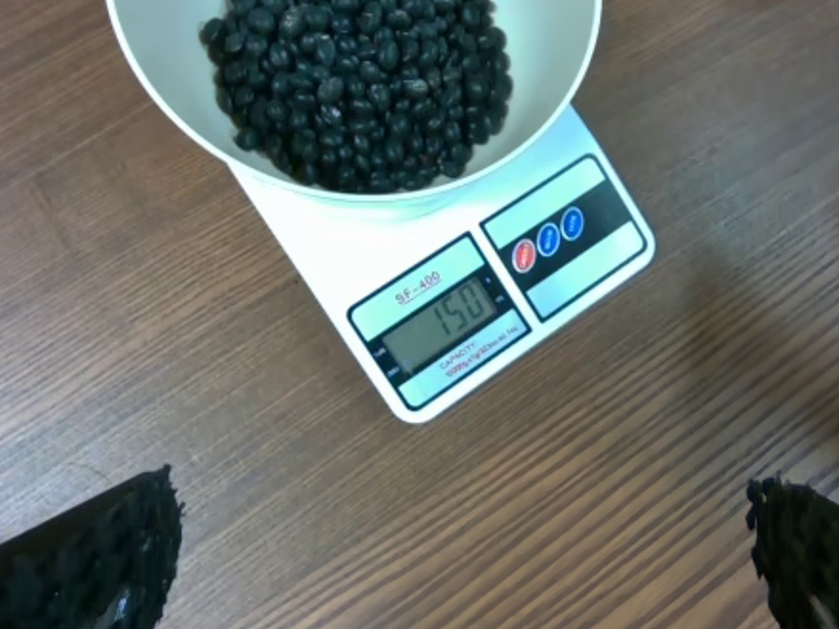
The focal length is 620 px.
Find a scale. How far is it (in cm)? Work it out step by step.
Pixel: (451, 285)
Edges: (322, 303), (586, 128)
Span in pixels = √((586 − 322)² + (303 − 128)²) = 317 px
Actual span ≈ 15.0 cm
Distance = focal length × actual span ÷ span in pixels = 620 × 15.0 ÷ 317 = 29.3 cm
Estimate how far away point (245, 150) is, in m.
0.243
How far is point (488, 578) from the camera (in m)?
0.289
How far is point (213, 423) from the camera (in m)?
0.279
